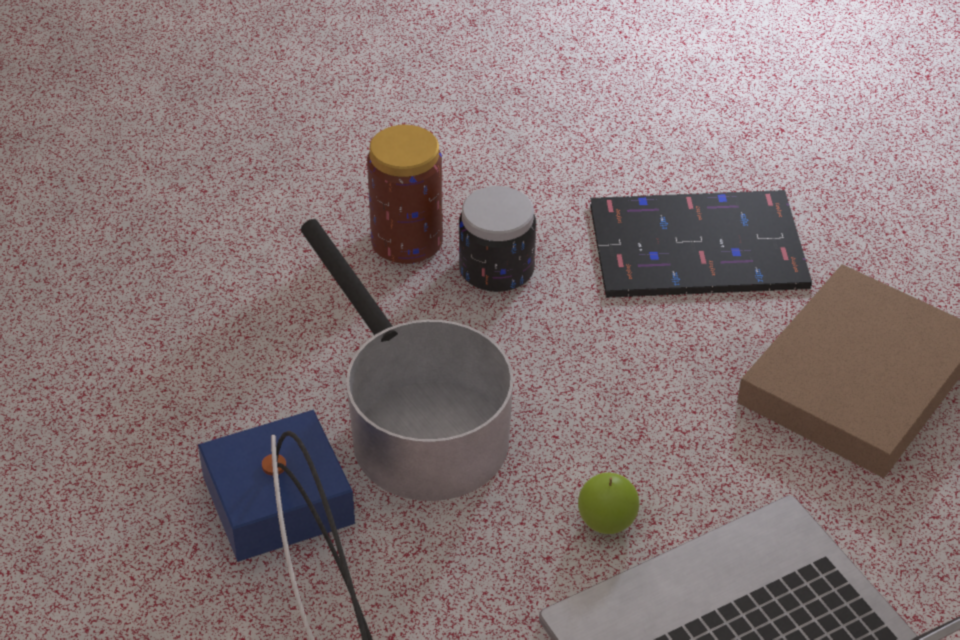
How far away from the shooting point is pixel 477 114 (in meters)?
2.213

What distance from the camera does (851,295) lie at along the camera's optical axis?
1.923 meters

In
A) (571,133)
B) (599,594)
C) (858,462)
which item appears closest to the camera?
(599,594)

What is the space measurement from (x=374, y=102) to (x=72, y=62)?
41.3 cm

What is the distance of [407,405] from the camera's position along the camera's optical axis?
1848 mm

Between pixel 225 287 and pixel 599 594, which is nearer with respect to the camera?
pixel 599 594

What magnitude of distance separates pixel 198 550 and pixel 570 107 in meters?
0.820

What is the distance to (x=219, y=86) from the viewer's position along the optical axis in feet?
7.385

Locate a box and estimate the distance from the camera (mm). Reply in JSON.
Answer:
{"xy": [857, 370], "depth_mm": 1842}

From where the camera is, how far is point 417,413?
6.038 feet

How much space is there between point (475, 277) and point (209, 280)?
30.8 centimetres

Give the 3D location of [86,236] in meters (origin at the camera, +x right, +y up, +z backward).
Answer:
(-0.467, 0.099, -2.042)

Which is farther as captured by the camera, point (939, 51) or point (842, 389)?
point (939, 51)

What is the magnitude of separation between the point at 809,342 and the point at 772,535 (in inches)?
9.99

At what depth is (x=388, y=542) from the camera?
1722mm

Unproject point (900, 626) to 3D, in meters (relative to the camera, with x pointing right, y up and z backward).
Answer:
(0.400, -0.292, -1.640)

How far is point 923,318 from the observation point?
1898 mm

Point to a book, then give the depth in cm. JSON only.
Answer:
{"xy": [698, 244], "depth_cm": 202.3}

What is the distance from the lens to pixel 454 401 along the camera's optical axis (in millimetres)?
1853
